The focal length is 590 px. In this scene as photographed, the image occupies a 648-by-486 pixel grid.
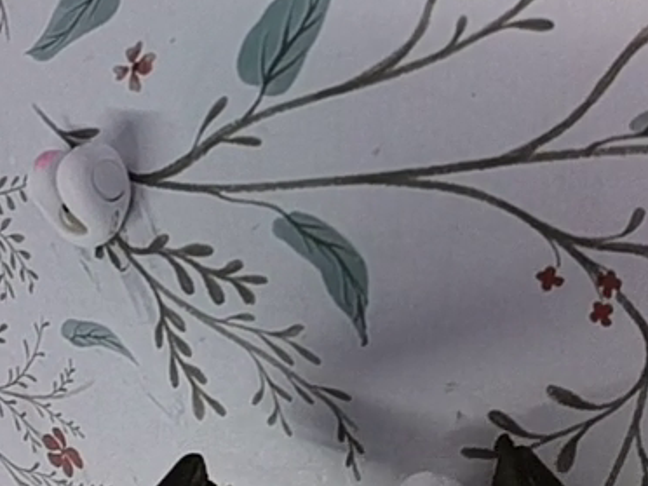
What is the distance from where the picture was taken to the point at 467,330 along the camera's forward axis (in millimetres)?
99

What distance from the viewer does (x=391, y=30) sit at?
10.0 centimetres

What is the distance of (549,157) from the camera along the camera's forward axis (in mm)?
91

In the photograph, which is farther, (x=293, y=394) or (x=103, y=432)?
(x=103, y=432)

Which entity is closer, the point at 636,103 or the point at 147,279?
the point at 636,103

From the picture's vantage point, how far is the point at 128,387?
13.1 centimetres

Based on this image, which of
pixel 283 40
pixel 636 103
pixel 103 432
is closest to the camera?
pixel 636 103

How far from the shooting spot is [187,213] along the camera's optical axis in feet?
0.393

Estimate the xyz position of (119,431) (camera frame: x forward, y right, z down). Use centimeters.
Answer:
(13.4, -4.9, 4.6)

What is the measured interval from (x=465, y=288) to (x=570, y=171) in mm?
26

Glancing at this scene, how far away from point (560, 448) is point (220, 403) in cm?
6.8

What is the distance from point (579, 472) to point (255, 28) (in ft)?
0.337

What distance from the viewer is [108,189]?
0.116 meters

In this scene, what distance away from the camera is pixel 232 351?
0.118 metres

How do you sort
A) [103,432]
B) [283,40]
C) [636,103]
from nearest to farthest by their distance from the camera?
[636,103], [283,40], [103,432]

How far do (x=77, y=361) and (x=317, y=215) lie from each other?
0.075 metres

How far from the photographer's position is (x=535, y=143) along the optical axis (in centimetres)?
9.2

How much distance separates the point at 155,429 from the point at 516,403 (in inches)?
3.13

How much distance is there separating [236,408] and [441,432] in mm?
42

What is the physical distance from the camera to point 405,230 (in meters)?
0.102

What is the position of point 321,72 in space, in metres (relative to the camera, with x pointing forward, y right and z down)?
(0.106, -0.001, -0.031)

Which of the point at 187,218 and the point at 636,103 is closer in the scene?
the point at 636,103

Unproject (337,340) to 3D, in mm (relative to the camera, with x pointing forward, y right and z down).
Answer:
(109, 2, 18)
